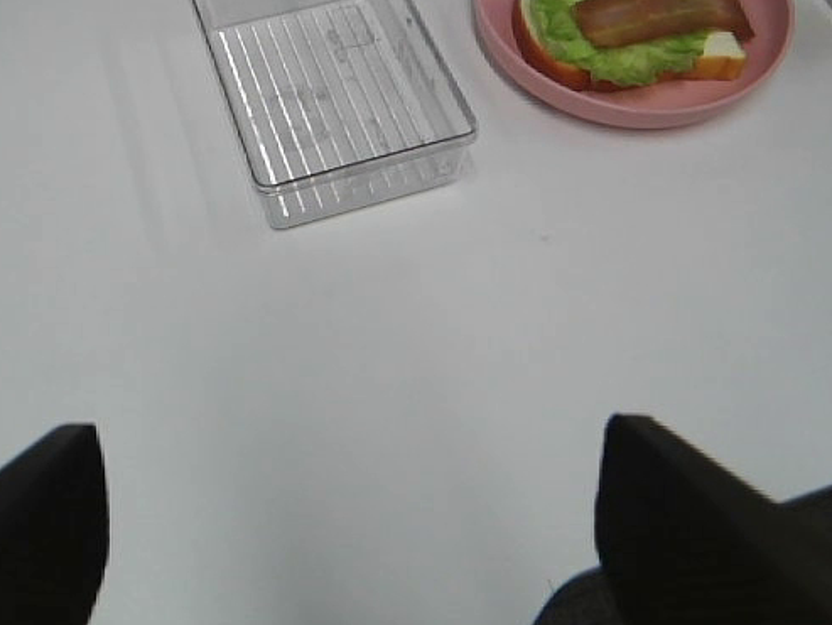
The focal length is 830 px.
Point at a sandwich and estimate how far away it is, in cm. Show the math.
Pixel: (632, 22)
Edge pixels: (513, 24), (744, 15)
Size in pixels = √((744 − 513)² + (24 − 15)²) = 231 px
True size ≈ 15.0 cm
Depth = focal length × true size / size in pixels = 830 × 15.0 / 231 = 53.9 cm
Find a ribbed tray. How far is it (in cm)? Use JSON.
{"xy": [328, 76], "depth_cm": 55.6}
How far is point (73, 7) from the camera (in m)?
0.589
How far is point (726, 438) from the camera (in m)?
0.426
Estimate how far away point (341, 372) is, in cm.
44.4
